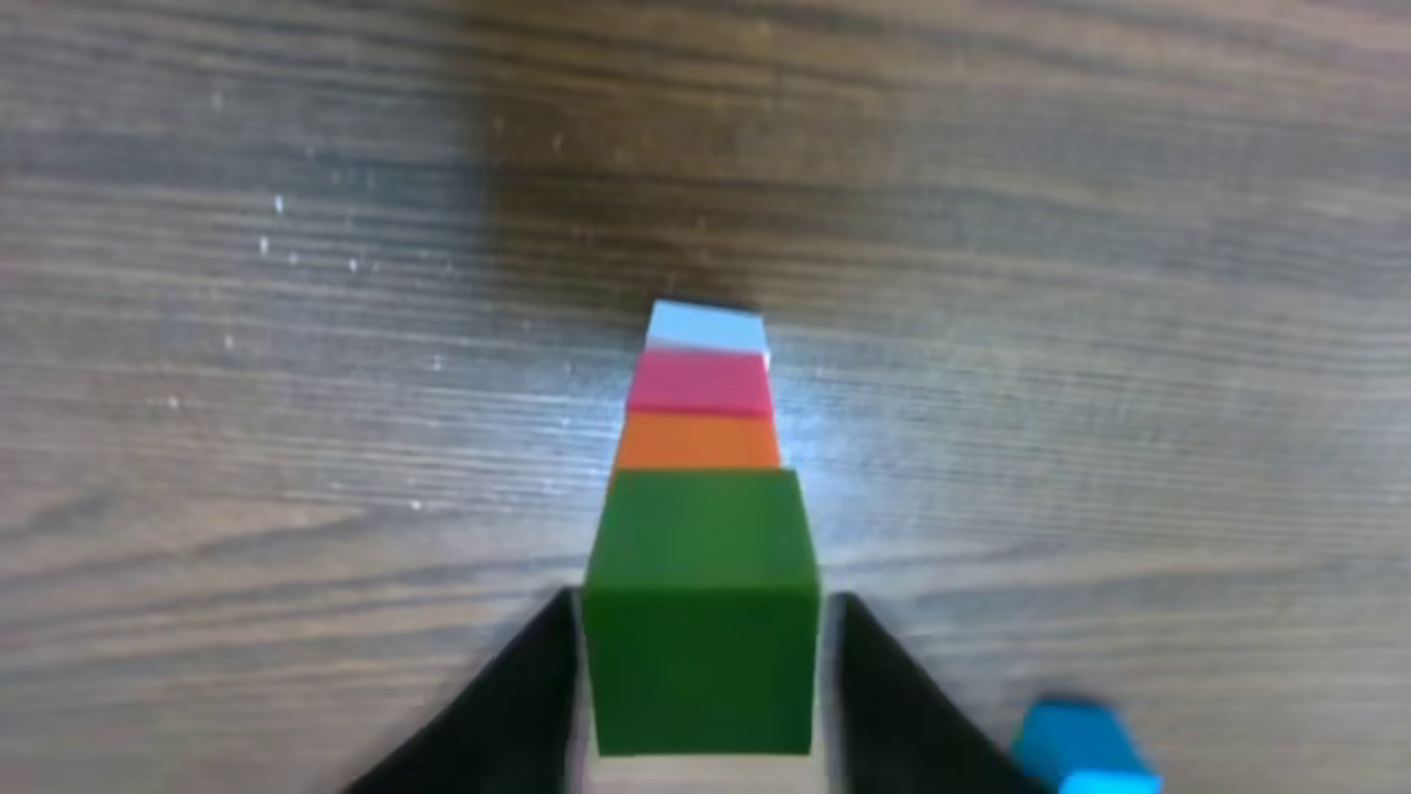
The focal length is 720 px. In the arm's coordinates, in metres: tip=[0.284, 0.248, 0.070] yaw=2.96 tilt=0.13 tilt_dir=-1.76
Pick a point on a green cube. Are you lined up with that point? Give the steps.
Green cube: at (702, 601)
Going straight down, the gripper lands at: (704, 626)
Offset right in the picture ≈ -0.001 m
Offset up in the picture ≈ 0.014 m
Picture right, in the arm's axes = (cos(yaw), sin(yaw)) = (cos(2.96), sin(2.96)) = (-0.984, 0.181)
Picture up, in the arm's axes = (-sin(yaw), cos(yaw)) = (-0.181, -0.984)
Move = offset right × picture right + offset up × picture up = -0.001 × (-0.984, 0.181) + 0.014 × (-0.181, -0.984) = (-0.002, -0.014) m
Target = tip + move = (0.284, 0.248) + (-0.002, -0.014) = (0.282, 0.234) m
Distance to move = √((-0.002)² + (-0.014)²) = 0.014 m
Lined up (within 0.02 m)? 0.014 < 0.02, so yes
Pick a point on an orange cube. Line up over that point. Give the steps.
Orange cube: at (697, 440)
Going straight down, the gripper lands at: (704, 626)
Offset right in the picture ≈ -0.001 m
Offset up in the picture ≈ 0.018 m
Picture right, in the arm's axes = (cos(yaw), sin(yaw)) = (cos(2.96), sin(2.96)) = (-0.984, 0.181)
Picture up, in the arm's axes = (-sin(yaw), cos(yaw)) = (-0.181, -0.984)
Move = offset right × picture right + offset up × picture up = -0.001 × (-0.984, 0.181) + 0.018 × (-0.181, -0.984) = (-0.002, -0.018) m
Target = tip + move = (0.284, 0.248) + (-0.002, -0.018) = (0.282, 0.230) m
Distance to move = √((-0.002)² + (-0.018)²) = 0.018 m
Already lined up (within 0.02 m)? 0.018 < 0.02, so yes
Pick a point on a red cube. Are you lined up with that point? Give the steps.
Red cube: at (702, 378)
Going straight down, the gripper lands at: (704, 626)
Offset right in the picture ≈ -0.002 m
Offset up in the picture ≈ 0.020 m
Picture right, in the arm's axes = (cos(yaw), sin(yaw)) = (cos(2.96), sin(2.96)) = (-0.984, 0.181)
Picture up, in the arm's axes = (-sin(yaw), cos(yaw)) = (-0.181, -0.984)
Move = offset right × picture right + offset up × picture up = -0.002 × (-0.984, 0.181) + 0.020 × (-0.181, -0.984) = (-0.002, -0.020) m
Target = tip + move = (0.284, 0.248) + (-0.002, -0.020) = (0.282, 0.228) m
Distance to move = √((-0.002)² + (-0.020)²) = 0.02010 m
Lined up (within 0.02 m)? 0.02010 ≥ 0.02, so no
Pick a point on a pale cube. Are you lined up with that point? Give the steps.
Pale cube: at (708, 329)
Going straight down, the gripper lands at: (704, 626)
Offset right in the picture ≈ 0.000 m
Offset up in the picture ≈ 0.022 m
Picture right, in the arm's axes = (cos(yaw), sin(yaw)) = (cos(2.96), sin(2.96)) = (-0.984, 0.181)
Picture up, in the arm's axes = (-sin(yaw), cos(yaw)) = (-0.181, -0.984)
Move = offset right × picture right + offset up × picture up = 0.000 × (-0.984, 0.181) + 0.022 × (-0.181, -0.984) = (-0.004, -0.022) m
Target = tip + move = (0.284, 0.248) + (-0.004, -0.022) = (0.280, 0.226) m
Distance to move = √((-0.004)² + (-0.022)²) = 0.022 m
Lined up (within 0.02 m)? 0.022 ≥ 0.02, so no
